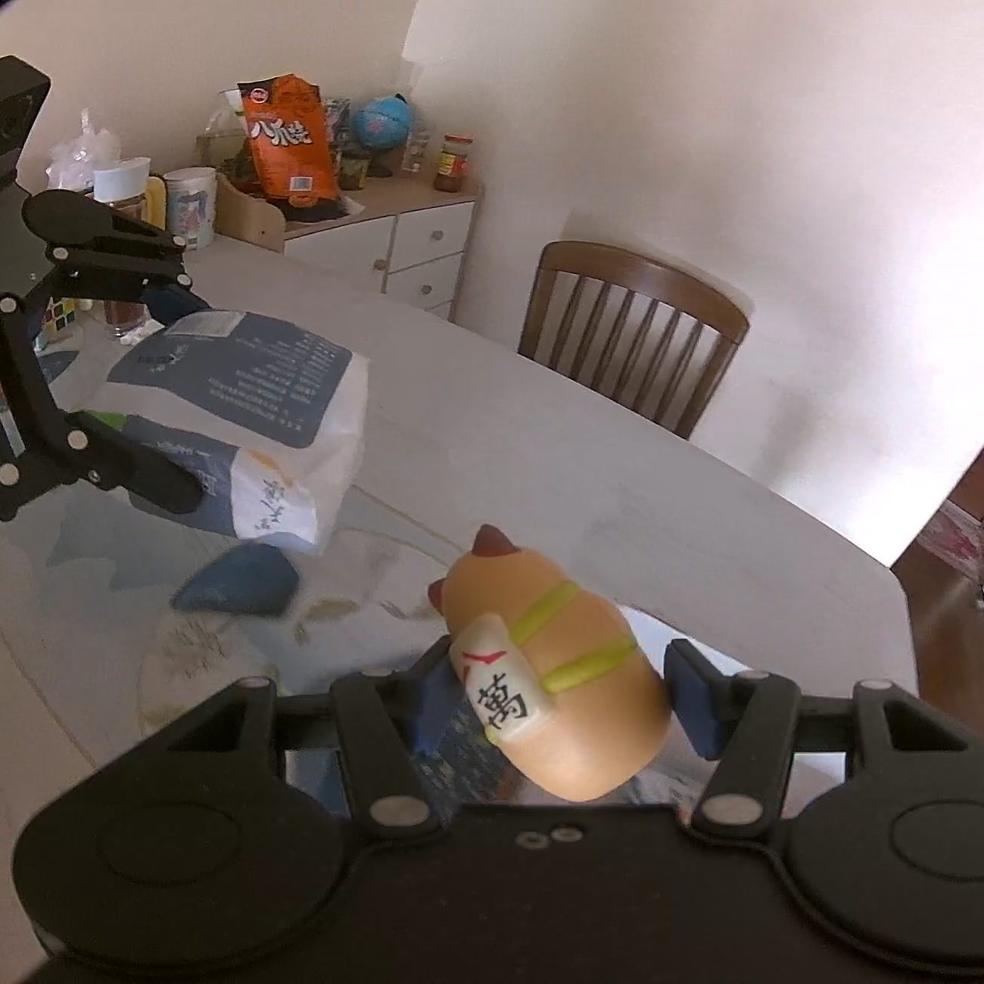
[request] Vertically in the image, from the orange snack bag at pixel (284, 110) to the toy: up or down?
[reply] Down.
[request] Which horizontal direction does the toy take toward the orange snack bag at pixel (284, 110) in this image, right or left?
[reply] Left.
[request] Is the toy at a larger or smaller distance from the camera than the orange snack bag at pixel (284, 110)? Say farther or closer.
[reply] Closer.
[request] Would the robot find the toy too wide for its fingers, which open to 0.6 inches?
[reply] Yes.
